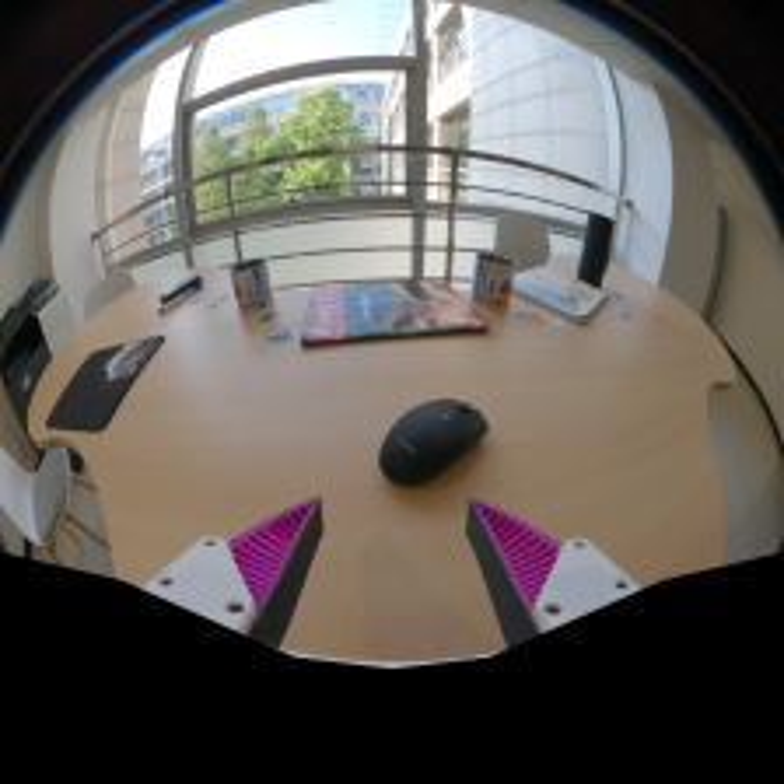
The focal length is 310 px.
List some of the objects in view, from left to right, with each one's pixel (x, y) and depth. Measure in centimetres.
1. colorful magazine: [337, 313], 47.6 cm
2. black computer mouse: [432, 435], 24.6 cm
3. white chair: [519, 236], 128.3 cm
4. white booklet: [561, 292], 57.6 cm
5. black cylindrical speaker: [593, 267], 63.7 cm

